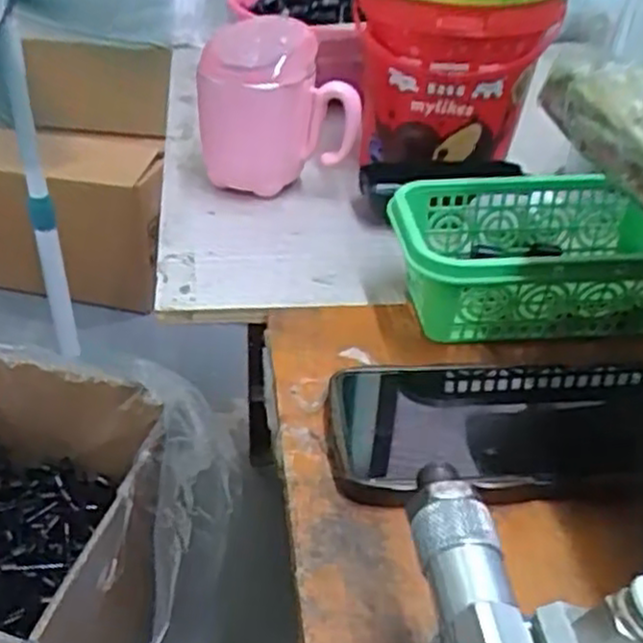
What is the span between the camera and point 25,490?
812 mm

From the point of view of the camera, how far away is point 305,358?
398 millimetres

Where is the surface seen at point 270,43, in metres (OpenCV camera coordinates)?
(-0.034, -0.179, 0.505)

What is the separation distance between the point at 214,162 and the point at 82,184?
108.4 centimetres

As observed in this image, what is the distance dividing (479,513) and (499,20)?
35.7 cm

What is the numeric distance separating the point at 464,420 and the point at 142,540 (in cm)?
36.0

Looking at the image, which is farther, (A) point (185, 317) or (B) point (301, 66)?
(B) point (301, 66)

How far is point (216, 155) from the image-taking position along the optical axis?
21.78 inches

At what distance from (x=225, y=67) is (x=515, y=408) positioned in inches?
10.94

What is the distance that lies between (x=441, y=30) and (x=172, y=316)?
242mm

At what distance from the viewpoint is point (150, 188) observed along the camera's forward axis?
150.3cm

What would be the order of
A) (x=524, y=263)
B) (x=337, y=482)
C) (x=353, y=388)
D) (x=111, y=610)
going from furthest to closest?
(x=111, y=610) > (x=353, y=388) > (x=524, y=263) > (x=337, y=482)

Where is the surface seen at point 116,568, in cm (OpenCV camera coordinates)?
(-17.9, 21.7, 63.5)

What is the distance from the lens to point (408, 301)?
0.450 metres

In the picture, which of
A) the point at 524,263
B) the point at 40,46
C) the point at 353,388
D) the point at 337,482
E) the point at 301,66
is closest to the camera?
the point at 337,482

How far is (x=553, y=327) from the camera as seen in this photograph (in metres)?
0.411

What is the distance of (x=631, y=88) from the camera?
329mm

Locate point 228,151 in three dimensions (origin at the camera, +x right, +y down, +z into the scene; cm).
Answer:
(-6.7, -12.0, 54.5)

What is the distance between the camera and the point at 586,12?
33.10 inches

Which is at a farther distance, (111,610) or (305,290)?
(111,610)

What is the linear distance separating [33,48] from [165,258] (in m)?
1.235

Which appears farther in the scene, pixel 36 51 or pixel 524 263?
pixel 36 51

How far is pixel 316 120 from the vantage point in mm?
507
